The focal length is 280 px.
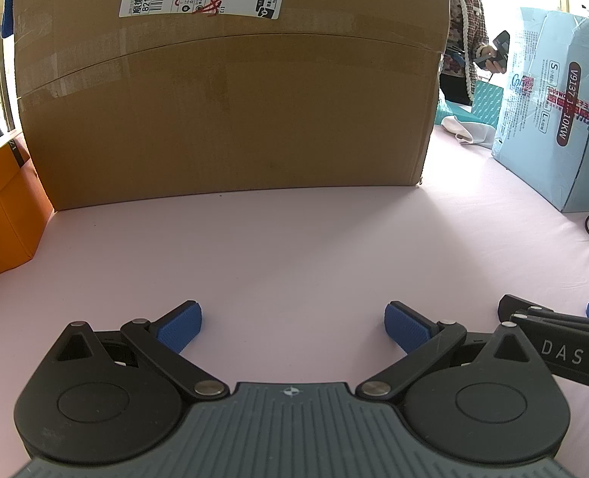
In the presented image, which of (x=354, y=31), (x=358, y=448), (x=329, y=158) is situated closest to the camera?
(x=358, y=448)

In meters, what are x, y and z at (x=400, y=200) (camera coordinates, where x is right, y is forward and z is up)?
(0.089, 0.224, 0.032)

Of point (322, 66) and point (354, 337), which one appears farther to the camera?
point (322, 66)

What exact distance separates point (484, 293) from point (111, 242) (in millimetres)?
249

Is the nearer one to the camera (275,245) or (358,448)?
(358,448)

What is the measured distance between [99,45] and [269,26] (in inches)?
4.61

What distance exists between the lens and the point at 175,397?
52mm

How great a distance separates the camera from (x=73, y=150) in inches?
6.80

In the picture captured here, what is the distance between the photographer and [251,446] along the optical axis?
41mm

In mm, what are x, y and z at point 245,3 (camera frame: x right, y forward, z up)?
(-29, 126, 143)

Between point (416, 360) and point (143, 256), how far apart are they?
0.527 ft

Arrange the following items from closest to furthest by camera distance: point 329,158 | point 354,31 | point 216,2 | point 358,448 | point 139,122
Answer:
1. point 358,448
2. point 216,2
3. point 354,31
4. point 139,122
5. point 329,158

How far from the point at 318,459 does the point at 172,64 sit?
20.6cm

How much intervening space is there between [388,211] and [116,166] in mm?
220

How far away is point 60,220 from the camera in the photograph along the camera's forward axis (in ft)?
0.658

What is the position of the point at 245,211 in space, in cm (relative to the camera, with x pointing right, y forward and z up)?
(-3.5, 20.2, 2.0)

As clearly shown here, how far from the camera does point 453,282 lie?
0.509 feet

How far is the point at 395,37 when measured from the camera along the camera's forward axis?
149mm

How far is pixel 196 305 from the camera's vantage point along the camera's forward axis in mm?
128

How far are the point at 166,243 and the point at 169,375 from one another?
12.4cm

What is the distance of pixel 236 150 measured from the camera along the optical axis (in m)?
0.200

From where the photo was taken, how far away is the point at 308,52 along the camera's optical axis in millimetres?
155

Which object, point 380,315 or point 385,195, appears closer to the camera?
point 380,315
